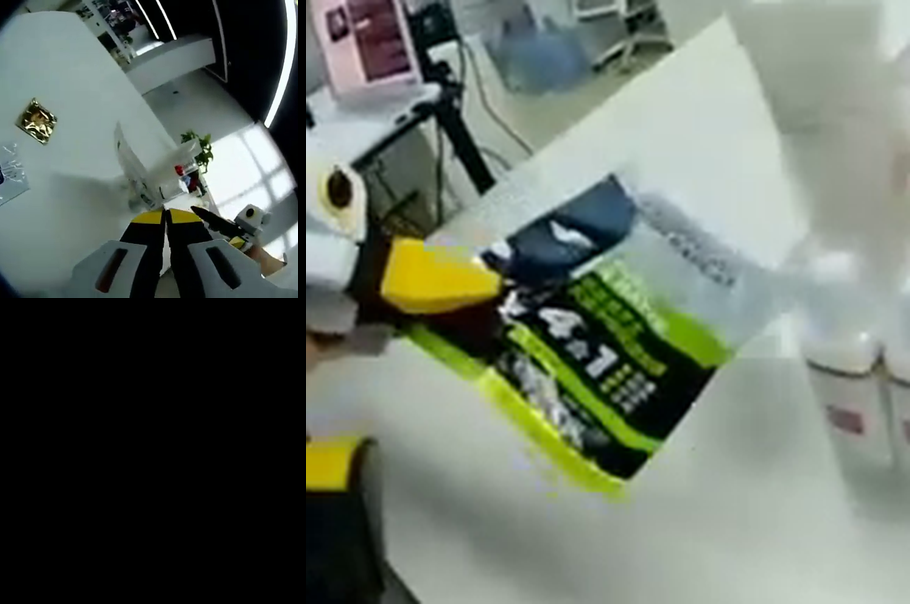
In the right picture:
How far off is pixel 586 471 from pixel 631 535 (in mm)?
81

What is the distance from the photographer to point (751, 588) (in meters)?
0.219

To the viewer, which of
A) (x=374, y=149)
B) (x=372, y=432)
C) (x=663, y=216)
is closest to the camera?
(x=663, y=216)

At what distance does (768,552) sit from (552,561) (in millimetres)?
104

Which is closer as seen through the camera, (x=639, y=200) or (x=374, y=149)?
(x=639, y=200)

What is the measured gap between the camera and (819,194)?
20.9cm

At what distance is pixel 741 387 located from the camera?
30.4 centimetres

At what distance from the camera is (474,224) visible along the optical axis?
623 millimetres

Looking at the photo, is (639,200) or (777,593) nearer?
(777,593)

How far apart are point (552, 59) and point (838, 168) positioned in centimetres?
360.5

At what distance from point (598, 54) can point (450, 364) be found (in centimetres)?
360.5

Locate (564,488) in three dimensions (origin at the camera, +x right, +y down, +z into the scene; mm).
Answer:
(-25, 101, 305)

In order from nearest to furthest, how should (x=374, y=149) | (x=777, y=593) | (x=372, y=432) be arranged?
1. (x=777, y=593)
2. (x=372, y=432)
3. (x=374, y=149)

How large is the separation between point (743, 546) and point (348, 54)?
2.576ft

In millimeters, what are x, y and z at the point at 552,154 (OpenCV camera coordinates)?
(-67, -174, 689)

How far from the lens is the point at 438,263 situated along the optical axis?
233 mm

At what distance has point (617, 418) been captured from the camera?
21.3cm

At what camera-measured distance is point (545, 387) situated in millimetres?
214

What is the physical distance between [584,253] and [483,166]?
0.672 m

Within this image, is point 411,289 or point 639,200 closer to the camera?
point 411,289

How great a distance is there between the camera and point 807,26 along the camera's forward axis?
0.166m

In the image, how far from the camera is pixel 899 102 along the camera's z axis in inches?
6.47

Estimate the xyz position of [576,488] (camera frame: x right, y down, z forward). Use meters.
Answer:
(-0.019, 0.100, 0.303)
